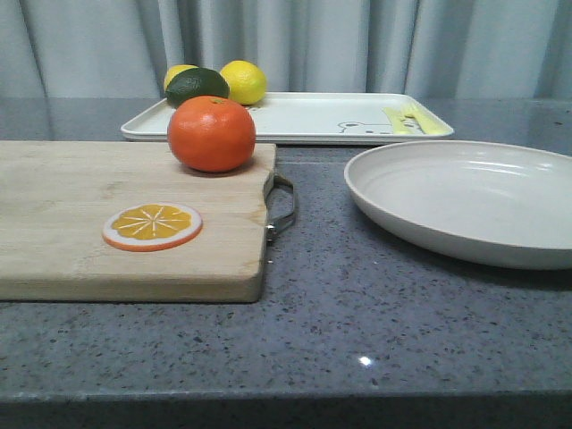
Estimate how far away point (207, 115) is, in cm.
33.1
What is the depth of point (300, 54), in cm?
80.6
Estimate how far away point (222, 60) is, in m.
0.755
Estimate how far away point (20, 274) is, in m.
0.219
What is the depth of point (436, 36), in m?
0.733
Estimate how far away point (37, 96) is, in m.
0.746
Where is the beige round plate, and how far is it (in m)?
(528, 190), 0.354 m
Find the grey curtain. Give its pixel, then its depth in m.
(426, 50), 0.735 m
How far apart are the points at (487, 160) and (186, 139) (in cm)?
25.9
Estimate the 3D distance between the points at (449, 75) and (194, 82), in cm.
48.2
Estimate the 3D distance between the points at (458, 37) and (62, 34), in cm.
68.4
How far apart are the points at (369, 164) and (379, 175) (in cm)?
1.2
